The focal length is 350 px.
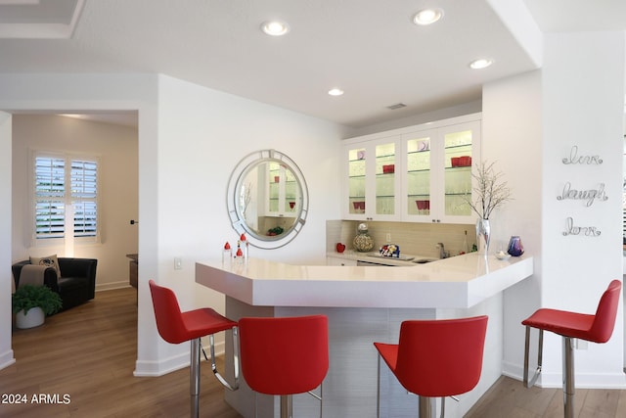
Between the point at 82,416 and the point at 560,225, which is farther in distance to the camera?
the point at 560,225

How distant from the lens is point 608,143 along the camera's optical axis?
9.10ft

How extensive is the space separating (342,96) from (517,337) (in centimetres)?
279

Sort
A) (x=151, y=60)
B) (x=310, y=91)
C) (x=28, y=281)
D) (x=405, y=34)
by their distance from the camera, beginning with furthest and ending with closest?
(x=28, y=281)
(x=310, y=91)
(x=151, y=60)
(x=405, y=34)

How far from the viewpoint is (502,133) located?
308cm

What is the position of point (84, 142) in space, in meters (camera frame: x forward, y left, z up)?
(5.85, 3.86, 1.12)

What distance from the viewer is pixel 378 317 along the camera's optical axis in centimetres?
213

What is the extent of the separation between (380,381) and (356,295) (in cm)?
60

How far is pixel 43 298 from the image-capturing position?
422cm

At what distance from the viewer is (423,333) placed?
1.49 metres

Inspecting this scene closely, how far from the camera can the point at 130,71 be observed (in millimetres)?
3006

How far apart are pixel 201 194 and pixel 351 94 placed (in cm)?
182

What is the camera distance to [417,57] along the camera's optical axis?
266cm

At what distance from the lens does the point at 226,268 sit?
2213 mm

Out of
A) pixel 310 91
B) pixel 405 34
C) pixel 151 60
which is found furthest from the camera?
pixel 310 91

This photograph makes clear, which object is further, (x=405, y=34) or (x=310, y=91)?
(x=310, y=91)

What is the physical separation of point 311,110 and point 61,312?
14.4ft

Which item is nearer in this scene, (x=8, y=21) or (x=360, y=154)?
(x=8, y=21)

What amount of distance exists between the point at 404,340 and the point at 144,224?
246 cm

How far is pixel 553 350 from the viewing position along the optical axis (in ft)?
9.36

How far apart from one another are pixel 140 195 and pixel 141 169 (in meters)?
0.23

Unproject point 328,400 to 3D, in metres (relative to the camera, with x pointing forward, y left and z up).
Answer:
(2.15, -0.09, -1.19)

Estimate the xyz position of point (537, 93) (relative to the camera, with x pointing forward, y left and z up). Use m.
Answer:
(2.89, -1.87, 0.96)
